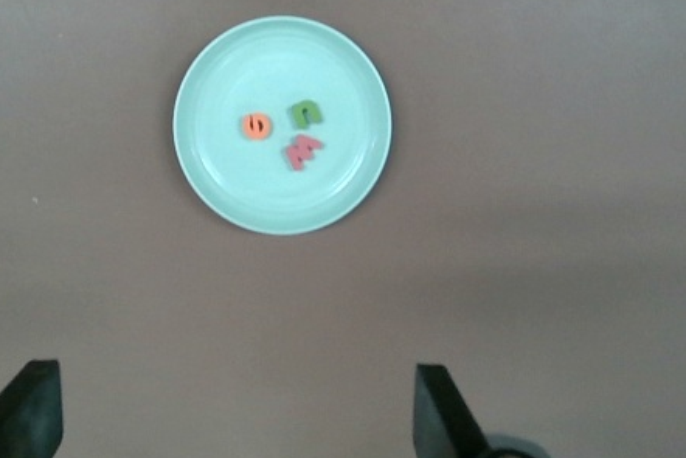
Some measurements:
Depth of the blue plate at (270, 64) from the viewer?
56.0 centimeters

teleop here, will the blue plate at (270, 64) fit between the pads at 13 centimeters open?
no

